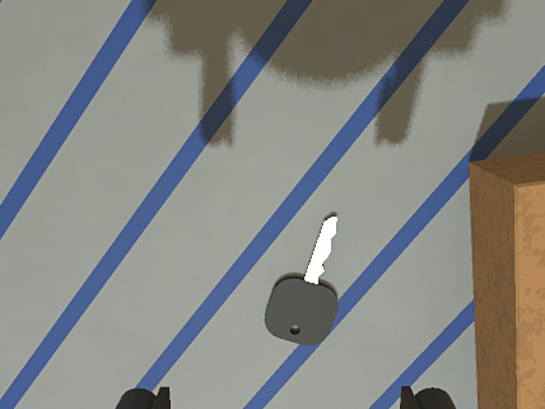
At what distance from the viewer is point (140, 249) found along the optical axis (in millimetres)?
194

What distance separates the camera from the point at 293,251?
0.631 feet

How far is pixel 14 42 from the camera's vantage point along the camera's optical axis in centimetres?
17.5

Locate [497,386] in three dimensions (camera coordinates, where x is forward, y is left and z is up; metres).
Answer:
(0.181, -0.082, -0.066)

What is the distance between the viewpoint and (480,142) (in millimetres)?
180

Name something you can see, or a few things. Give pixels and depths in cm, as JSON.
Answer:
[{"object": "key", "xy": [304, 298], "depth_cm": 19.4}]

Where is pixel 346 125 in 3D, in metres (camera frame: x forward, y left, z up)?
(0.180, -0.027, 0.028)

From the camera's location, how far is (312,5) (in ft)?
0.557

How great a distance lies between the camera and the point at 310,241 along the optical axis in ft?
0.627

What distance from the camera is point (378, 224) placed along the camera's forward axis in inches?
7.44

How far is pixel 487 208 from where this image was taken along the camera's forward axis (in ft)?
0.554
